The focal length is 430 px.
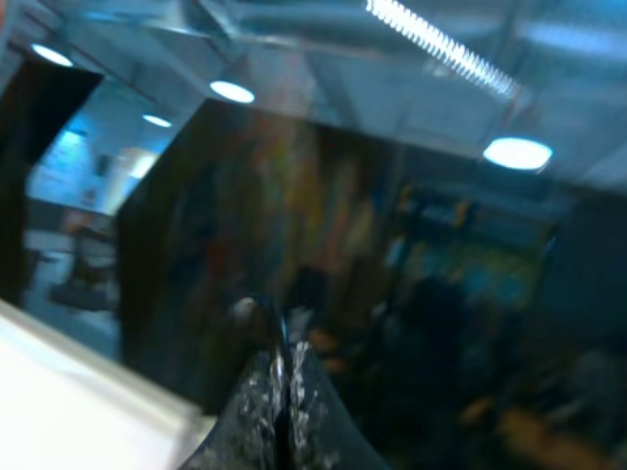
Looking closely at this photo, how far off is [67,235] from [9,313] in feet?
0.532

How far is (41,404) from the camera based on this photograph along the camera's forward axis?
1.974 feet

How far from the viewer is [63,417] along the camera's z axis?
23.15 inches

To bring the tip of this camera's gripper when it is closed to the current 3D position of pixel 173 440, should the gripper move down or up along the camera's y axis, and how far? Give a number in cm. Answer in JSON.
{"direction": "down", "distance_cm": 23.6}

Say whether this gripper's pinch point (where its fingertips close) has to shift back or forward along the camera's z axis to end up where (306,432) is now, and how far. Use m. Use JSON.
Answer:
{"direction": "back", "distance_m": 0.035}

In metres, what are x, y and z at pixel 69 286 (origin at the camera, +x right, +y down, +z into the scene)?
(-0.416, 0.088, 0.684)

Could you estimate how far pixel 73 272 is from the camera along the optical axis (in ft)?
2.252

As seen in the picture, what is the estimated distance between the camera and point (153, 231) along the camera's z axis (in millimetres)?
663

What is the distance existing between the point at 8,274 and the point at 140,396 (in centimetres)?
38.0

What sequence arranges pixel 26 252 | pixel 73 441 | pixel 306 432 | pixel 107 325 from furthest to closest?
1. pixel 26 252
2. pixel 107 325
3. pixel 73 441
4. pixel 306 432

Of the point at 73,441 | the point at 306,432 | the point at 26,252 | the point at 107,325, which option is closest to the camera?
the point at 306,432

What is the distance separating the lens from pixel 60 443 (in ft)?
1.914

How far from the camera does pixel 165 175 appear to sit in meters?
0.674

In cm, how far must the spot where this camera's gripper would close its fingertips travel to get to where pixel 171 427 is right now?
53.3

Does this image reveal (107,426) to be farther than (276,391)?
Yes

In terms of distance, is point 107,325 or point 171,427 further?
point 107,325

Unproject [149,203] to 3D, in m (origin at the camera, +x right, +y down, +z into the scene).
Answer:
(-0.269, -0.053, 0.672)

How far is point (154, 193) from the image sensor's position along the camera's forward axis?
673 mm

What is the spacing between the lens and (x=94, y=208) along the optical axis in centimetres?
69.6

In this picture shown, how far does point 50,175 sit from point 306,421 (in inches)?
32.87

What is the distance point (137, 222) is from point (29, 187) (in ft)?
0.852

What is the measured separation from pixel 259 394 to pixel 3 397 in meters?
0.768

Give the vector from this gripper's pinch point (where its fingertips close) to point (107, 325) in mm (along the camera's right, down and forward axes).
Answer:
(-323, 113, 561)

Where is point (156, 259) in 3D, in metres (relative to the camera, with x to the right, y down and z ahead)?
(-0.251, 0.039, 0.655)

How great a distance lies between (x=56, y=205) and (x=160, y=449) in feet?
1.508

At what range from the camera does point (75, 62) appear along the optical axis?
2.471 ft

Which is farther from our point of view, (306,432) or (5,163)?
(5,163)
